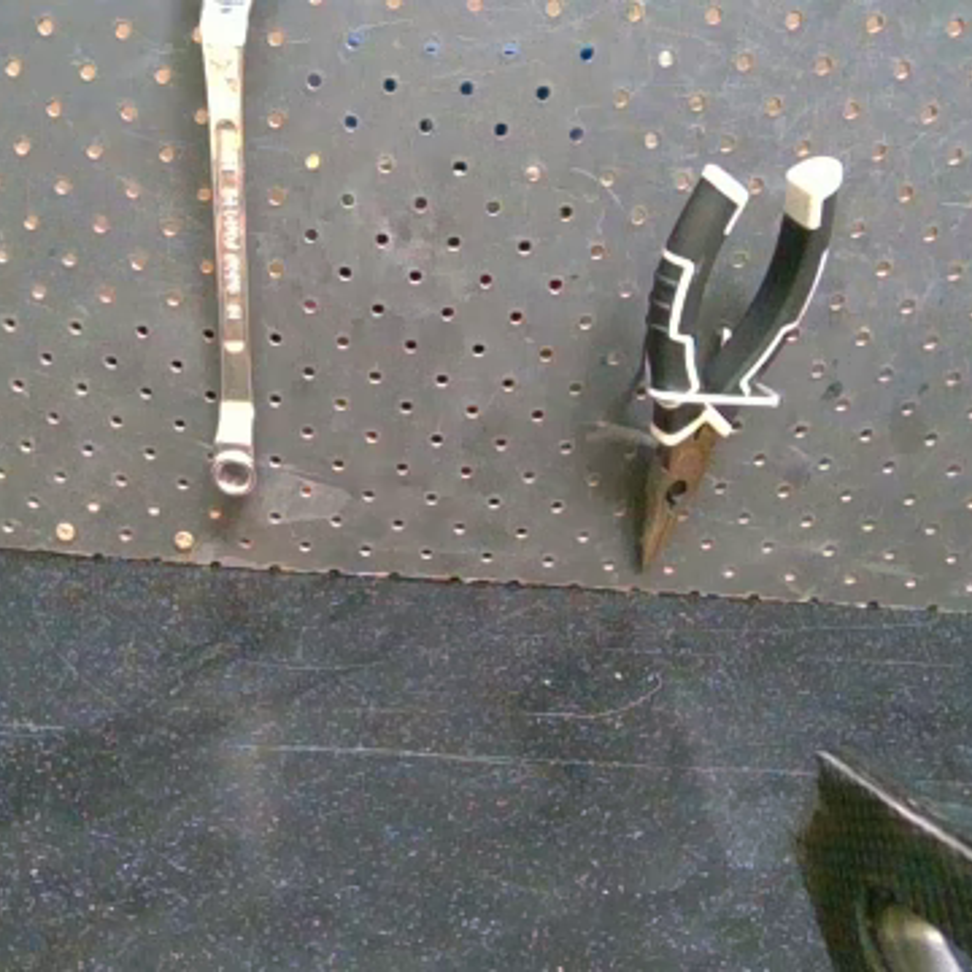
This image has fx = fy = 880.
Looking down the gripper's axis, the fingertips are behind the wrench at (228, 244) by 24.0 centimeters.
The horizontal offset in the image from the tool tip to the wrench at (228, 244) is 6.1 centimeters to the left.
